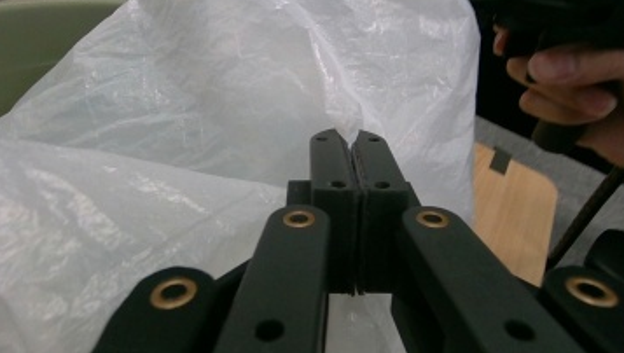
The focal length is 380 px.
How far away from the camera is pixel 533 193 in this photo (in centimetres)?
44.1

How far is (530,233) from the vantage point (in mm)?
398

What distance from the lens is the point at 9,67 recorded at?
19.3cm

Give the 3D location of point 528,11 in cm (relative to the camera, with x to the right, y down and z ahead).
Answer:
(9.1, -6.9, 15.5)

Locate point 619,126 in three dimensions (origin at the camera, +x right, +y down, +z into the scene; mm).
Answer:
(164, -27, 196)

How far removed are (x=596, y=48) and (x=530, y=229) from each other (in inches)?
11.74

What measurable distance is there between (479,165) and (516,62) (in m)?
0.282

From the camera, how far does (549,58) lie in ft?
0.515

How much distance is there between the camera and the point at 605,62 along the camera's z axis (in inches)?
5.98

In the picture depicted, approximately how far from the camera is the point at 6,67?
0.191m

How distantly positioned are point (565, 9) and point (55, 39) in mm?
241

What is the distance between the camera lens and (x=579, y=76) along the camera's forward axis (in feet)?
0.513

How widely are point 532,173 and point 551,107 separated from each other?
0.983 feet

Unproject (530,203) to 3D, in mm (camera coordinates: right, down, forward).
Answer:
(252, 31, 428)

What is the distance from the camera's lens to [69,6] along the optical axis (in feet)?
0.632

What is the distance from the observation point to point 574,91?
0.592 feet
